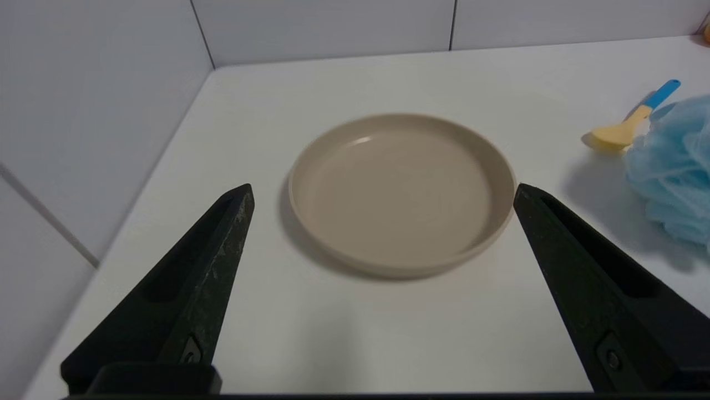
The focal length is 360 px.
i need the depth for the spot at x=485, y=294
In inches, please. No need to be exact. 11 in.
i need the depth for the spot at x=512, y=229
In inches, please. No need to be exact. 13 in.
i need the depth for the spot at x=698, y=193
In inches, please. No need to be exact. 10 in.
i need the depth for the spot at x=20, y=64
In inches, please. No need to be exact. 10 in.
